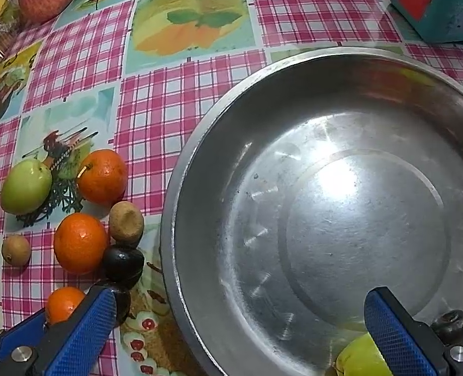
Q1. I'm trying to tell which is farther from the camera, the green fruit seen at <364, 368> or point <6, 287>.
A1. Point <6, 287>

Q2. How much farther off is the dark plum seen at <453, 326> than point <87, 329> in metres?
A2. Approximately 0.041 m

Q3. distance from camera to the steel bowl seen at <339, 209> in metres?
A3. Approximately 0.179 m

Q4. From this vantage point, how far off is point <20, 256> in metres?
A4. Approximately 0.189 m

